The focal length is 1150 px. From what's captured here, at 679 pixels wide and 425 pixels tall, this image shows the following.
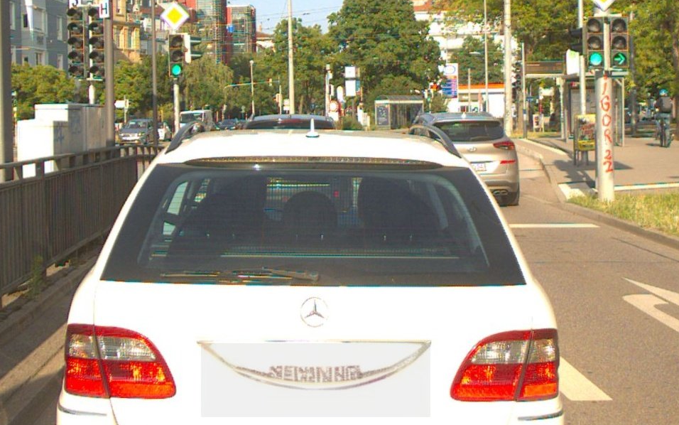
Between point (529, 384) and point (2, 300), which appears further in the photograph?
point (2, 300)

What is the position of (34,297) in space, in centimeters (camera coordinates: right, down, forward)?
(-226, 60, 853)

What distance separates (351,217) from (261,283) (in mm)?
445

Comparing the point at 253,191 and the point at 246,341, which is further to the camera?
the point at 253,191

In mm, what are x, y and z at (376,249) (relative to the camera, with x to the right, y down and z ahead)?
(118, 109, 3639)

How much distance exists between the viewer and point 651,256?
43.7 ft

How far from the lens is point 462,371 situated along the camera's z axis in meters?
3.52

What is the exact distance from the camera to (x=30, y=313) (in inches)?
311

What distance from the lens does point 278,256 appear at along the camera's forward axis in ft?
11.5

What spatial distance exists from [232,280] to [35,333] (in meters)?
4.62

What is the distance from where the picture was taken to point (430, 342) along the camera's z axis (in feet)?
11.5

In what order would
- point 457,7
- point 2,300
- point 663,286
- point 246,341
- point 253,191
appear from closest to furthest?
point 246,341, point 253,191, point 2,300, point 663,286, point 457,7

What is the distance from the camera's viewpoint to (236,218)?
3.65 meters

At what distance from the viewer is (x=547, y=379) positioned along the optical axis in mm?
3557

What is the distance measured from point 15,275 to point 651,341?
15.0ft

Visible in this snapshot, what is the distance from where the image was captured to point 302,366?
3.40m

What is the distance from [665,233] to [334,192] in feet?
38.1

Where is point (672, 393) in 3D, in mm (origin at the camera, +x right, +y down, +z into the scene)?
(1917, 989, 6742)

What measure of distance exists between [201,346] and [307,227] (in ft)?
1.75

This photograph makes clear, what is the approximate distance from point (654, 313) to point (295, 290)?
6533 millimetres

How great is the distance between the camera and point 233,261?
11.7 feet

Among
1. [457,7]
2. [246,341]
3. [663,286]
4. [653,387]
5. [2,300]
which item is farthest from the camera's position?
[457,7]
